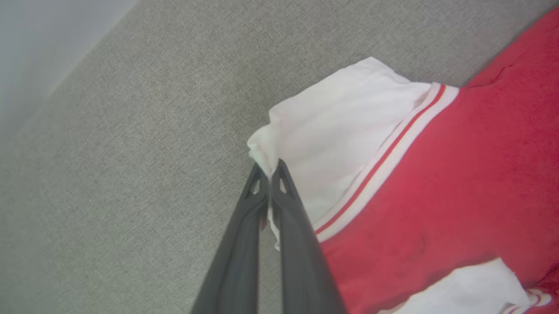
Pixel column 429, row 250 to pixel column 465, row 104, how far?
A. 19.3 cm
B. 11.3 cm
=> B
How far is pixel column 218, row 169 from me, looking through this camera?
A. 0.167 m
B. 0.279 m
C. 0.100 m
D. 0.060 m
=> A
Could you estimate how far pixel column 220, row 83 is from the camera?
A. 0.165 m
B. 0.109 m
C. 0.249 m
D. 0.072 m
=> A
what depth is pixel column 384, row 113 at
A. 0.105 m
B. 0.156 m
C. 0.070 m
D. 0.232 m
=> B
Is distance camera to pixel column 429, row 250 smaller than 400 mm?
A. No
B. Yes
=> B
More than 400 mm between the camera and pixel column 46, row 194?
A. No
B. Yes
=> A
